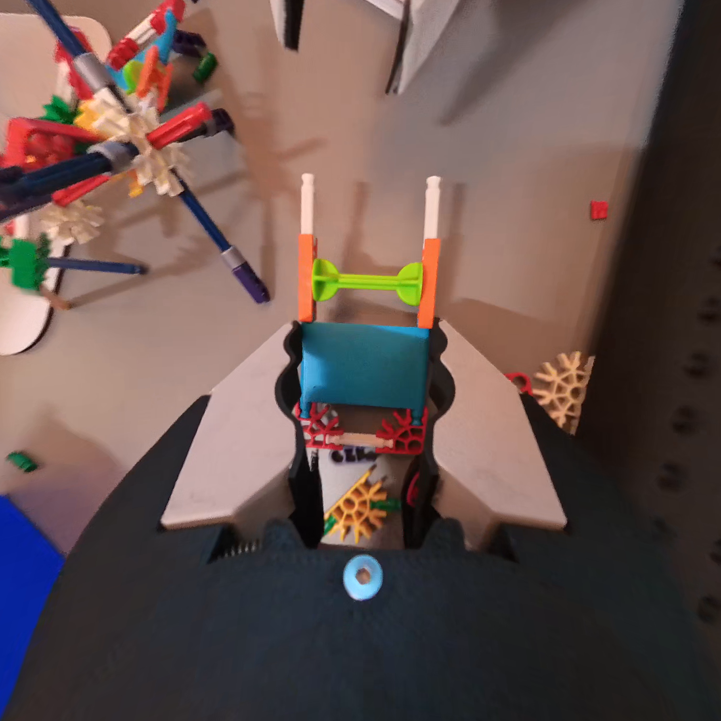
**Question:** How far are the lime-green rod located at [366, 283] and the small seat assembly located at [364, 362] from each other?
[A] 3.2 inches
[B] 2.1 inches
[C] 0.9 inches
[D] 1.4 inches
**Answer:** [D]

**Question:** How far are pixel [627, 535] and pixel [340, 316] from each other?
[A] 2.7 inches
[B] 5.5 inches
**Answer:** [B]

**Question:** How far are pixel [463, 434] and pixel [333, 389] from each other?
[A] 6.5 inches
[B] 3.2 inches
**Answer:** [B]

